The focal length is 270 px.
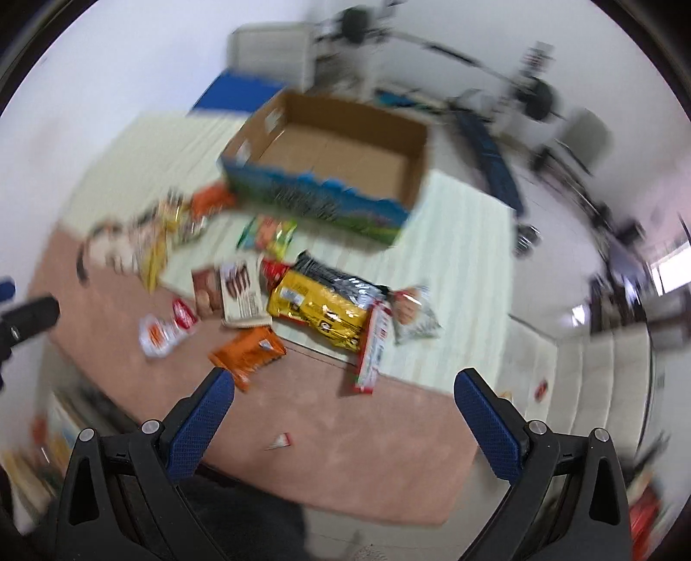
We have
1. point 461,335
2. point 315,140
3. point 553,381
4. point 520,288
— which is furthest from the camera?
point 520,288

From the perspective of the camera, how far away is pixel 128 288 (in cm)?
36.9

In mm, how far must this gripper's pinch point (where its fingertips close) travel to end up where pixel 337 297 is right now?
260

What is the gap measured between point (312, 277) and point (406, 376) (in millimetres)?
204

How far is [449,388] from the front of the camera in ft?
1.241

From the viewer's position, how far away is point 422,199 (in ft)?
1.592

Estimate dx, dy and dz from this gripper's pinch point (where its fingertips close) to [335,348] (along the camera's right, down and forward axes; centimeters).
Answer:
(-1.1, 4.3, 25.3)

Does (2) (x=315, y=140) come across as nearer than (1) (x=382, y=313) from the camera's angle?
No

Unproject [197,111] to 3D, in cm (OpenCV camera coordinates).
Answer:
(-55.8, -70.7, 74.0)

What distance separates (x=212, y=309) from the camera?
0.379 m

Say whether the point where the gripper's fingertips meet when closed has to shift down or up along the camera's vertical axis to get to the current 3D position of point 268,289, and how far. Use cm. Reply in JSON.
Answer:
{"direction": "up", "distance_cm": 4.3}

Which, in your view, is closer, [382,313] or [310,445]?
[310,445]

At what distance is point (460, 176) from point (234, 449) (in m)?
1.740

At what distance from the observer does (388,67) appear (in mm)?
1433

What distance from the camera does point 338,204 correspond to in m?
0.371

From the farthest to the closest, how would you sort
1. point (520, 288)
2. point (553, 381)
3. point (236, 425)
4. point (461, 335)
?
1. point (520, 288)
2. point (553, 381)
3. point (461, 335)
4. point (236, 425)

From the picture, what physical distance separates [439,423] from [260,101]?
1145mm

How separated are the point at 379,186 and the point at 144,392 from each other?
0.556 m

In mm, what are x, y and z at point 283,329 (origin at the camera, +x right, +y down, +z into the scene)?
(-85, 52, 384)

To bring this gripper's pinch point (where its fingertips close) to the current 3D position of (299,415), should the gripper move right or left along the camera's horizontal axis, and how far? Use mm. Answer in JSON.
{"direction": "left", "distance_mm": 60}

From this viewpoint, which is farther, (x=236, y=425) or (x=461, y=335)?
(x=461, y=335)

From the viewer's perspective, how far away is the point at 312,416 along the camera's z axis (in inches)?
13.74

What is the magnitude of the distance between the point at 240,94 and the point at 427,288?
101.5 centimetres

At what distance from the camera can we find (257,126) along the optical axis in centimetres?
39.6

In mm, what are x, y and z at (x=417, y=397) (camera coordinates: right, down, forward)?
(113, 155, 370)

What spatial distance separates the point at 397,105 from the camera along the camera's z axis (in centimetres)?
160.8

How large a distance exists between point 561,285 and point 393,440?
1689 mm
